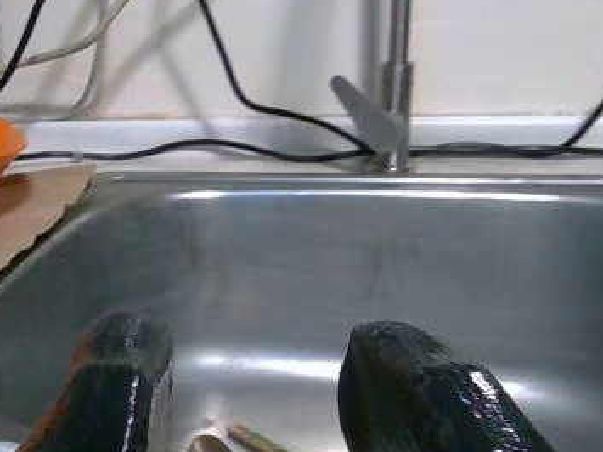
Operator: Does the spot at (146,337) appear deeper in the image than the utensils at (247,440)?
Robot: no
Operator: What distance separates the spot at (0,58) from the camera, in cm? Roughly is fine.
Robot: Close to 63 centimetres.
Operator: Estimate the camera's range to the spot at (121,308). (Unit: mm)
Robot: It's about 524 millimetres away.
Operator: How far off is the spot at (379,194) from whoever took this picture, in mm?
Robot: Roughly 550 millimetres.
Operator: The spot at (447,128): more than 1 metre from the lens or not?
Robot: no
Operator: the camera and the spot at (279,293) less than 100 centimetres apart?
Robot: yes
